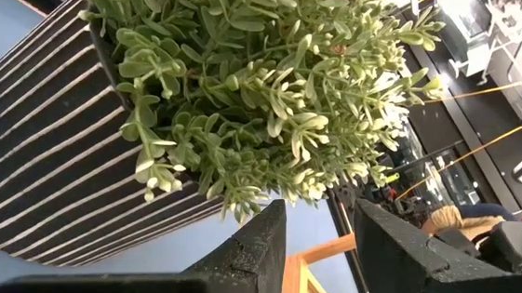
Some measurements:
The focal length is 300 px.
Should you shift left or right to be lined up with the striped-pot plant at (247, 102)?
left
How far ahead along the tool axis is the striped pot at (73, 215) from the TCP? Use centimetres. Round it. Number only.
2
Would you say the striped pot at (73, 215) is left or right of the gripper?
left
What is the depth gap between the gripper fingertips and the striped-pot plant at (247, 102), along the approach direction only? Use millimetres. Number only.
15
